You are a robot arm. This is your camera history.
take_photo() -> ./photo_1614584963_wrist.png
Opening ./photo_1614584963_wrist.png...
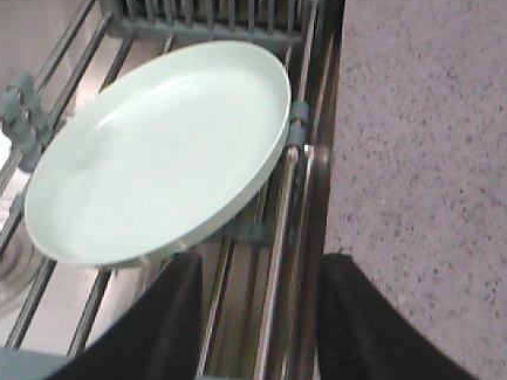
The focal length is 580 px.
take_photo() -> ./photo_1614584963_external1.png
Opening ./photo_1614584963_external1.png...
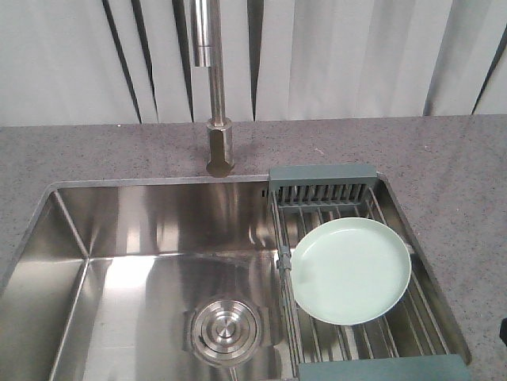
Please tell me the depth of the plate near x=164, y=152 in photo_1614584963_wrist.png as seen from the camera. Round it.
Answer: It's roughly 38 centimeters from the lens.
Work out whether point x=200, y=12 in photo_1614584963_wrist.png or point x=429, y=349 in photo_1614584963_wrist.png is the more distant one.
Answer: point x=200, y=12 in photo_1614584963_wrist.png
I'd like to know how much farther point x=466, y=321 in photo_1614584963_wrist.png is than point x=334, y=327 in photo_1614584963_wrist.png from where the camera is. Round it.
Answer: Something like 13 centimeters.
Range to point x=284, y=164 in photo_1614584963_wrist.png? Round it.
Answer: I'd estimate 32 centimeters.
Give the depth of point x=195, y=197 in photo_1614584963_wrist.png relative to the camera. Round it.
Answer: Roughly 33 centimeters.
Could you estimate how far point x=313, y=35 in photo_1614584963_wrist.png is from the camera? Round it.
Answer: Estimated at 41 centimeters.
